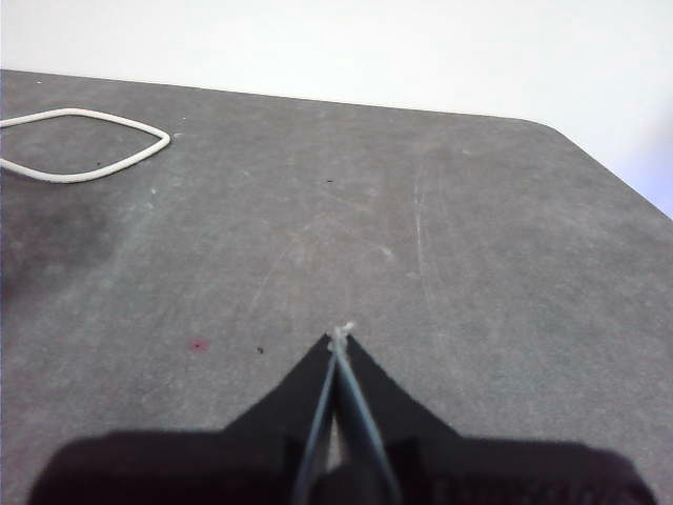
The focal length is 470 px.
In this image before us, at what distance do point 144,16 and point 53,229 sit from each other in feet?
1.351

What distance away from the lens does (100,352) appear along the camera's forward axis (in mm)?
266

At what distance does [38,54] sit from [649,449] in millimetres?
798

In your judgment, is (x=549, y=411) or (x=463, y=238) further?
(x=463, y=238)

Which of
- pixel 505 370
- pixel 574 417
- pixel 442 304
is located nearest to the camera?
pixel 574 417

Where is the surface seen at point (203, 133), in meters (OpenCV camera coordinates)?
(-0.165, -0.138, 0.554)

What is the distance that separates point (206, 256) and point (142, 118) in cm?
29.8

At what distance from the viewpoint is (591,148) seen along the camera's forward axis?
80.8cm

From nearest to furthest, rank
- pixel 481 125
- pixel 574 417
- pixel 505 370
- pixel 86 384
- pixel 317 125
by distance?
pixel 86 384, pixel 574 417, pixel 505 370, pixel 317 125, pixel 481 125

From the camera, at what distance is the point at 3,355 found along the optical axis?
10.09 inches

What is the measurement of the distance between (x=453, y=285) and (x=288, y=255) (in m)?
0.129

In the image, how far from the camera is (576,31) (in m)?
0.696

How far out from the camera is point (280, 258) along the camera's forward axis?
365 mm

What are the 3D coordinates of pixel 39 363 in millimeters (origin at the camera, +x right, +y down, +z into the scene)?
(-163, 60, 255)

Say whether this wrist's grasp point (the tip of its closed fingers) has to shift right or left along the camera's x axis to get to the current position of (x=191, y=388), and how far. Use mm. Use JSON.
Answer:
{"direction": "left", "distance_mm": 82}

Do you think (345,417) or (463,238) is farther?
(463,238)

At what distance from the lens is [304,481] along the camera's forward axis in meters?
0.079

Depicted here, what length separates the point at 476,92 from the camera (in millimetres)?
737

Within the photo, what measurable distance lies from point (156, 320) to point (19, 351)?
7.1 cm

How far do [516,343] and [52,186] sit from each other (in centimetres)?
39.4

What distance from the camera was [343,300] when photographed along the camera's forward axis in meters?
0.332

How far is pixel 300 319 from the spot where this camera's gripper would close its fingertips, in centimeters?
18.0

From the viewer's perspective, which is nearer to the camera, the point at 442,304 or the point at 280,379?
the point at 280,379

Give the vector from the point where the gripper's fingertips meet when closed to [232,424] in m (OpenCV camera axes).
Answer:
(-0.020, 0.005, -0.050)

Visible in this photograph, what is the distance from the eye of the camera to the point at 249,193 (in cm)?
44.6

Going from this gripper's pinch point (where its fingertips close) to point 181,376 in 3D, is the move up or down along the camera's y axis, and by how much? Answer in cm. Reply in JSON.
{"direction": "down", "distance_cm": 4.3}

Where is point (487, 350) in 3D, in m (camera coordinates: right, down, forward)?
(0.092, 0.065, 0.307)
